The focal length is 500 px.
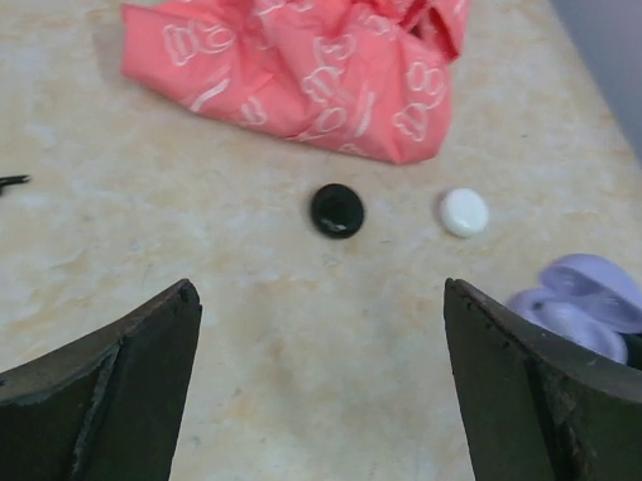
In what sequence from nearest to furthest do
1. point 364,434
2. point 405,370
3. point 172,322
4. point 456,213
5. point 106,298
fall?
point 172,322
point 106,298
point 364,434
point 405,370
point 456,213

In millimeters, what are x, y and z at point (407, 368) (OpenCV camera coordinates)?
(70, 103, 402)

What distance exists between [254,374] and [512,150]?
0.37 meters

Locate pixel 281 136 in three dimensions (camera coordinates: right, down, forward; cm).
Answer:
(-3.4, -8.9, 42.1)

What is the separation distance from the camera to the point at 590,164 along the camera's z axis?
22.62 inches

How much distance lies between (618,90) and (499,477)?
71.6 centimetres

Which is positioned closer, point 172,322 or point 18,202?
point 172,322

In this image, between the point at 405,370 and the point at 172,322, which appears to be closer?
the point at 172,322

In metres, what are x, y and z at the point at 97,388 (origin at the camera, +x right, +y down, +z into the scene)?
(-0.037, 0.025, 0.082)

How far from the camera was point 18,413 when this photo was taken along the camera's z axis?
0.06 m

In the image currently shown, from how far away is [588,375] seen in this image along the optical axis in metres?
0.08

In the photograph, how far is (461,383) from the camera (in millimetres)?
130

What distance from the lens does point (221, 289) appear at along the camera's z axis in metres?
0.37

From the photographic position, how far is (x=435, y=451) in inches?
15.16

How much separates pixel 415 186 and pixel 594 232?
8.68 inches

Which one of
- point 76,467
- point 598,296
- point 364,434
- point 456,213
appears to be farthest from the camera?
point 456,213

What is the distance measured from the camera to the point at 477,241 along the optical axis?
0.47 m

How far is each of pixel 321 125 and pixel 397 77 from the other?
0.09 meters

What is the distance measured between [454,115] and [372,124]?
0.15 meters

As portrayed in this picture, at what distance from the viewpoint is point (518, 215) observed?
50.5 cm

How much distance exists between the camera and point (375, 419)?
0.38 metres

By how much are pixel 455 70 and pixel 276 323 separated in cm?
36.3
